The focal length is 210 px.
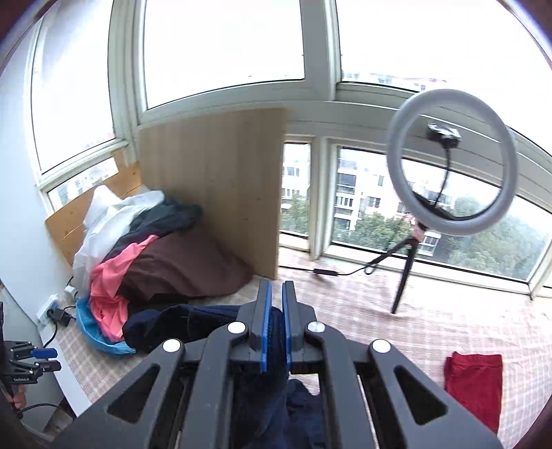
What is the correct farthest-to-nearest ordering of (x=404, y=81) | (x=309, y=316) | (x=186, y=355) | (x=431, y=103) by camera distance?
(x=404, y=81) > (x=431, y=103) > (x=309, y=316) > (x=186, y=355)

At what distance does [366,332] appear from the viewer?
0.380m

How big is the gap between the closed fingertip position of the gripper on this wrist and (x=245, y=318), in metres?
0.042

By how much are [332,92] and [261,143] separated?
0.185m

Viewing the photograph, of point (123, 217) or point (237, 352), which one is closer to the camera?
point (237, 352)

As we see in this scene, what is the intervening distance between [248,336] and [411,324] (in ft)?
1.535

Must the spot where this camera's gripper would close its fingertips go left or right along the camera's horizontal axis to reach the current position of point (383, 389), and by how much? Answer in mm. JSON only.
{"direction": "right", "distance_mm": 32}

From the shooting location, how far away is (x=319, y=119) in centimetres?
38.6

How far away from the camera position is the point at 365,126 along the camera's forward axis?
1.169 feet

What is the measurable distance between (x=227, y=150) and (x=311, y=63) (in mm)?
261

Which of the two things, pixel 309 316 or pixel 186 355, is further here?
pixel 309 316

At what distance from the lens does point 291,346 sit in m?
0.073

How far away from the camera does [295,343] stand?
0.242 feet

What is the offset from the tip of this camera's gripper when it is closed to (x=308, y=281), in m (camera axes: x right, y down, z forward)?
(0.078, 0.092, 0.386)

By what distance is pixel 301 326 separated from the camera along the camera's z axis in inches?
3.26

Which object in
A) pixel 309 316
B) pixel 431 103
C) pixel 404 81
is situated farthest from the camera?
pixel 404 81

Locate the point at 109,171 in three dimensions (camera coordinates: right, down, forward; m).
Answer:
(-0.649, -0.227, 0.614)

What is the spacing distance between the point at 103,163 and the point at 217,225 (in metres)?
0.571

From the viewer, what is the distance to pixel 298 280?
0.519 metres

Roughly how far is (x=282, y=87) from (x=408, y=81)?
0.297 meters

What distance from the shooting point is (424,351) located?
31.3 centimetres

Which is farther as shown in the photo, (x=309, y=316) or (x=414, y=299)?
(x=414, y=299)

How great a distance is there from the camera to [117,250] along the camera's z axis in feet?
1.147

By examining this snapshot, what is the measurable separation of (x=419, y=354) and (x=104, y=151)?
1136 millimetres

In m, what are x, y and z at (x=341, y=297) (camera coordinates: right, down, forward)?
(0.151, 0.159, 0.467)

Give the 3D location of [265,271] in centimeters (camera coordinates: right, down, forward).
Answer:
(-2.8, 10.8, 53.7)

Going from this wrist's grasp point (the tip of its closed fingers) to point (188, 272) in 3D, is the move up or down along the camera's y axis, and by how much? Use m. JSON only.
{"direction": "down", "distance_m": 0.055}
